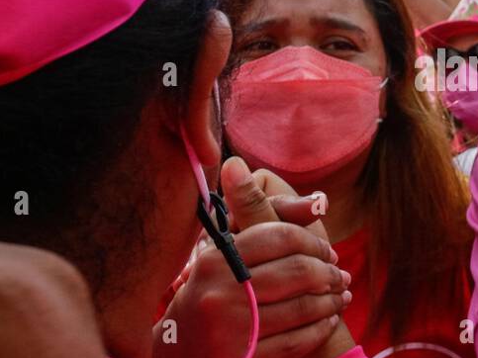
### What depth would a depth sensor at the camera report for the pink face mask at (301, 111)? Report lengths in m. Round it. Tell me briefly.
Roughly 1.4m.

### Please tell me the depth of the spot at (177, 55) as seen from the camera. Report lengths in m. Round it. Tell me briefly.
The camera is 0.9m from the spot at (177, 55).

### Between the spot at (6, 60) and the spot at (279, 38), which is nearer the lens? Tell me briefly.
Closer: the spot at (6, 60)

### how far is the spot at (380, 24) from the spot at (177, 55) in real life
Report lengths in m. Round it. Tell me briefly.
About 0.6m apart.

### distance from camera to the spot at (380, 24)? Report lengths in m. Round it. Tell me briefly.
It's about 1.6m away.

